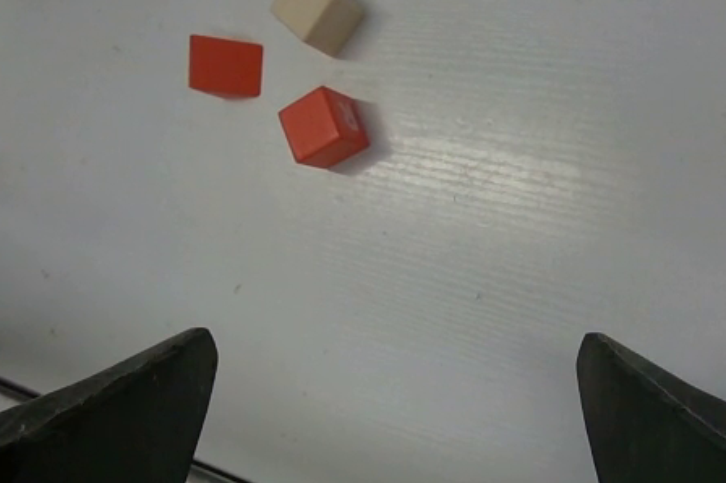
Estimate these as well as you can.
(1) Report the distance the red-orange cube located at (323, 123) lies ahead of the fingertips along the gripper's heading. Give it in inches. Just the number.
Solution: 7
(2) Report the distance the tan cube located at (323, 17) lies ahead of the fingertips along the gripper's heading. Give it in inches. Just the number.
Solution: 8
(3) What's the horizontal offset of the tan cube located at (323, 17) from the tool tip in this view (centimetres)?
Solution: 4 left
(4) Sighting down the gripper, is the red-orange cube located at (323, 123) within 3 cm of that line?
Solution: no
